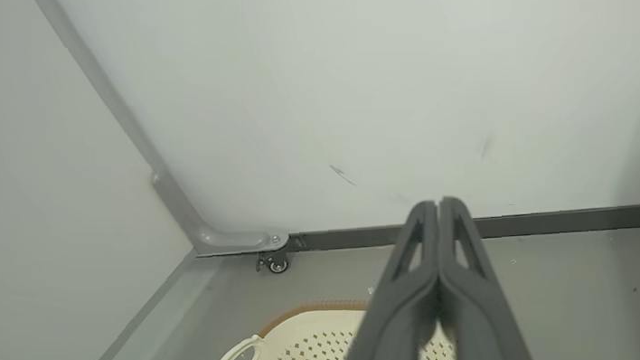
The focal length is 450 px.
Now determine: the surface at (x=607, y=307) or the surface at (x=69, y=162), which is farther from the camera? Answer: the surface at (x=69, y=162)
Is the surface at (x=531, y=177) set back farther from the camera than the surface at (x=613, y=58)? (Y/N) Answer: Y
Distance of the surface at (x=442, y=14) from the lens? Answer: 519 millimeters
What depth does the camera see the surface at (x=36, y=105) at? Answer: 695 millimeters
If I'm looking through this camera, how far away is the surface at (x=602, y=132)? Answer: 522 millimeters
